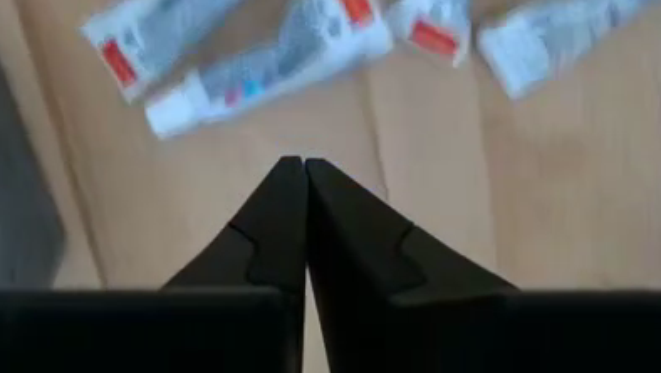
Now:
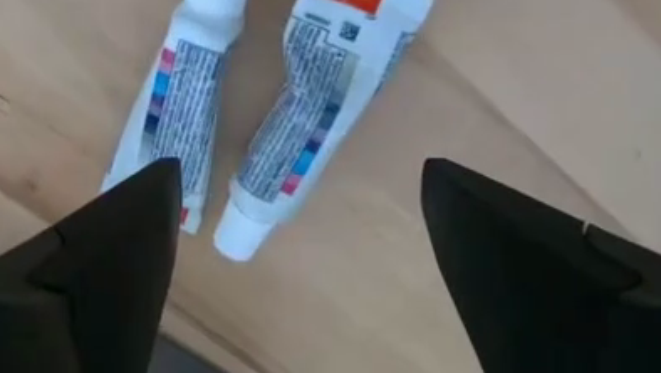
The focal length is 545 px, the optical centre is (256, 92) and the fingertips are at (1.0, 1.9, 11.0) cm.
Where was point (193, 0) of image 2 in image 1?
out of view
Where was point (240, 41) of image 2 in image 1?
out of view
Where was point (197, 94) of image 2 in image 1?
[218, 0]
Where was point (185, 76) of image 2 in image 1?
out of view
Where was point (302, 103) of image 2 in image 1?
[279, 53]
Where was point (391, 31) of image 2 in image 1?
[358, 49]
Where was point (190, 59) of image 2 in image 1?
out of view
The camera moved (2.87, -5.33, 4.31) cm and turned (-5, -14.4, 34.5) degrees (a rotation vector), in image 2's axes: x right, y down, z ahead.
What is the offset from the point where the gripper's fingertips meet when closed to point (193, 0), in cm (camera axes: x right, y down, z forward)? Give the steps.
Same point in image 1: out of view, so can't triangulate
Estimated depth ≈ 14.8 cm
Right of the camera = (x − centre x) × depth / focal length = (193 − 256) × 14.8 / 545 = -1.7 cm
Down from the camera = (y − centre y) × depth / focal length = (0 − 92) × 14.8 / 545 = -2.5 cm
Offset = (right, down, depth) − fingertips = (-1.7, -2.5, 14.8) − (1.0, 1.9, 11.0) = (-2.7, -4.4, 3.8) cm
Would closing now pinch that exact spot? no
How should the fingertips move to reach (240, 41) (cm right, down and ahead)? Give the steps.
Same point in image 1: out of view, so can't triangulate
Estimated depth ≈ 17.2 cm
Right of the camera = (x − centre x) × depth / focal length = (240 − 256) × 17.2 / 545 = -0.5 cm
Down from the camera = (y − centre y) × depth / focal length = (41 − 92) × 17.2 / 545 = -1.6 cm
Offset = (right, down, depth) − fingertips = (-0.5, -1.6, 17.2) − (1.0, 1.9, 11.0) = (-1.5, -3.5, 6.2) cm
Would closing now pinch that exact spot? no
